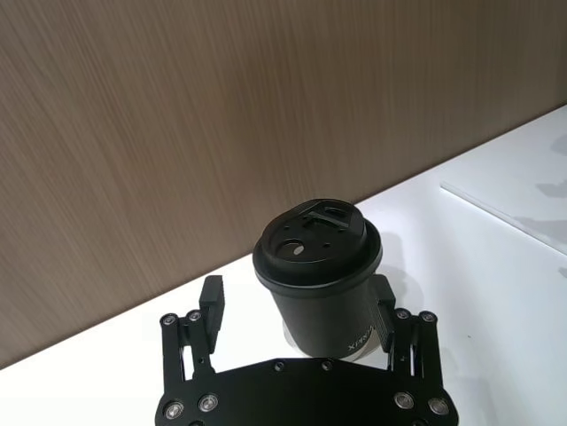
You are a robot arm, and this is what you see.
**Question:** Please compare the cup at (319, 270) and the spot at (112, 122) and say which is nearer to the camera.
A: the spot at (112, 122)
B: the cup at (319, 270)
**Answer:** B

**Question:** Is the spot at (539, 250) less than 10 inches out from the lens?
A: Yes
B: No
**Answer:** B

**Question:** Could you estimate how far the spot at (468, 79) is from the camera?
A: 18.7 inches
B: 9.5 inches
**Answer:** A

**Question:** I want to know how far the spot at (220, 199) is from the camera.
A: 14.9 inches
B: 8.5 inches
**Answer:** A

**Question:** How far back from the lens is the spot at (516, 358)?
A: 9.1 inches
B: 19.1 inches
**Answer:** A

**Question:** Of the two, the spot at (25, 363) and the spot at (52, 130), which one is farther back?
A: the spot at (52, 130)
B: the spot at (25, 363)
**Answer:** B

